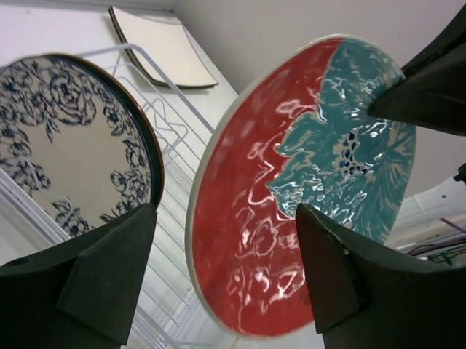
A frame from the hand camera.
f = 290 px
**How far does the camera sit from the floral plate at (298,139) (cm)? Tell me briefly.**
17.7cm from the camera.

**Which way is the floral plate at (298,139) from the gripper, left or right? Tell me briefly.**
From what I can see, right.

